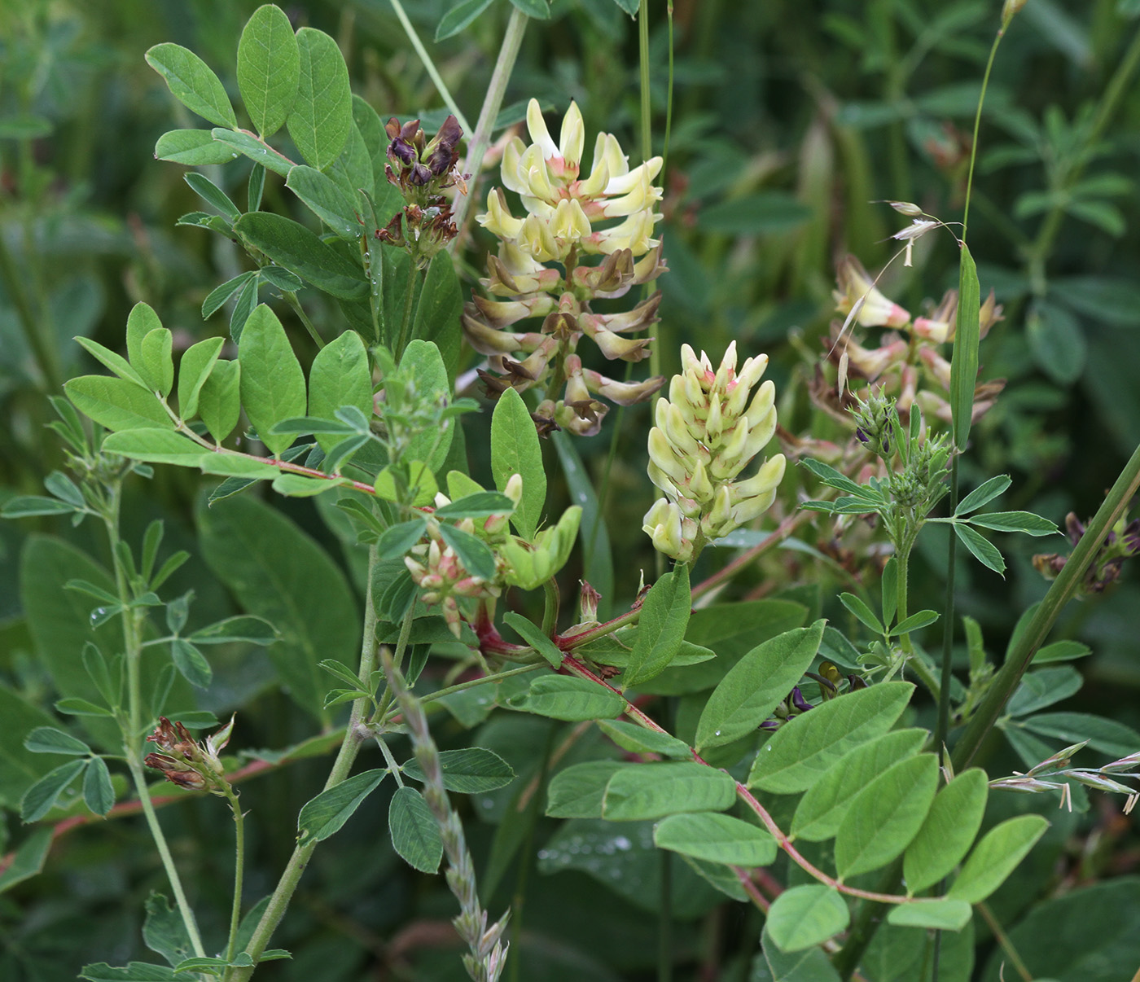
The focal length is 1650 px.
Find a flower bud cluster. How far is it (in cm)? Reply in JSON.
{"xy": [577, 282], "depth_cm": 27.1}
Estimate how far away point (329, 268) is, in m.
0.27
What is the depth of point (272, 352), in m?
0.26
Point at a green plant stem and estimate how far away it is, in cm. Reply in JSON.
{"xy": [138, 725], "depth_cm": 28.5}
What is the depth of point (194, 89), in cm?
27.0
